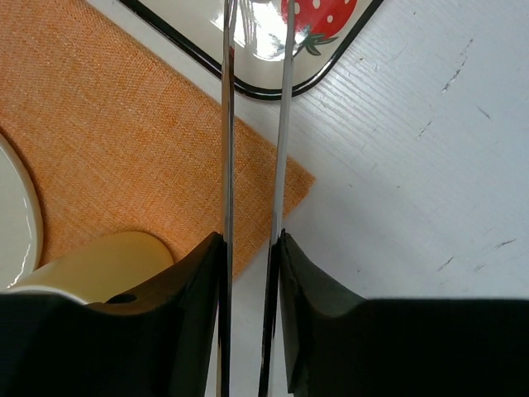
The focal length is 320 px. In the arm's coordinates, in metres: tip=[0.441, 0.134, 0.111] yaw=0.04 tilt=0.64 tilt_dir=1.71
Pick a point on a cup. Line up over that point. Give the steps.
Cup: pixel (99, 265)
Spot straight below the gripper: (264, 200)
Gap right in the picture ≈ -0.088 m
Gap up in the picture ≈ -0.026 m
Picture right, in the arm's axes = (cos(yaw), sin(yaw)) = (cos(0.04), sin(0.04)) = (0.999, 0.040)
Picture up, in the arm's axes = (-sin(yaw), cos(yaw)) = (-0.040, 0.999)
Move = gap right × picture right + gap up × picture up = -0.088 × (0.999, 0.040) + (-0.026) × (-0.040, 0.999) = (-0.087, -0.029) m
Target = tip + move = (0.441, 0.134) + (-0.087, -0.029) = (0.354, 0.105) m
Length of the move = √((-0.087)² + (-0.029)²) = 0.092 m
Lined up before moving (within 0.02 m)? 0.092 ≥ 0.02, so no
